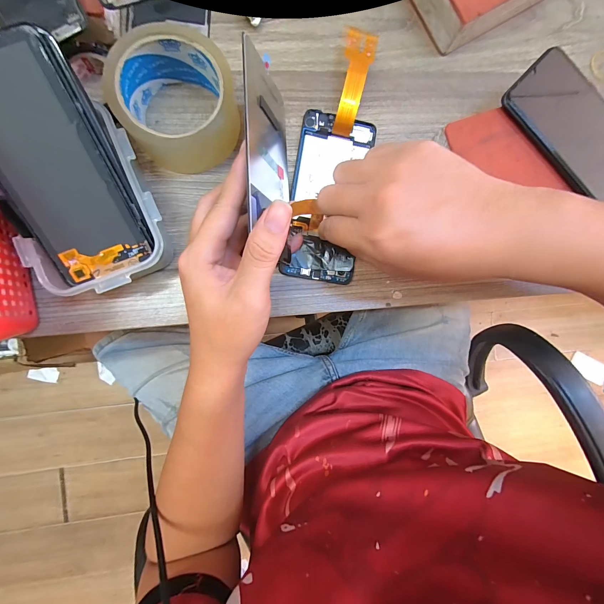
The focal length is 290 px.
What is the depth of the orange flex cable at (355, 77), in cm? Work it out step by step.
Endpoints: (364, 31), (344, 137)
Real size ≈ 10.3 cm
Size in the image = √((364 − 344)² + (137 − 31)²) = 108 px
Distance = focal length × real size ÷ size in the image = 290 × 10.3 ÷ 108 = 27.7 cm
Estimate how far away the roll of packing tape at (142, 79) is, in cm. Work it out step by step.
Endpoints: (171, 22), (171, 171)
Real size ≈ 12.9 cm
Size in the image = 171 − 22 = 149 px
Distance = focal length × real size ÷ size in the image = 290 × 12.9 ÷ 149 = 25.1 cm
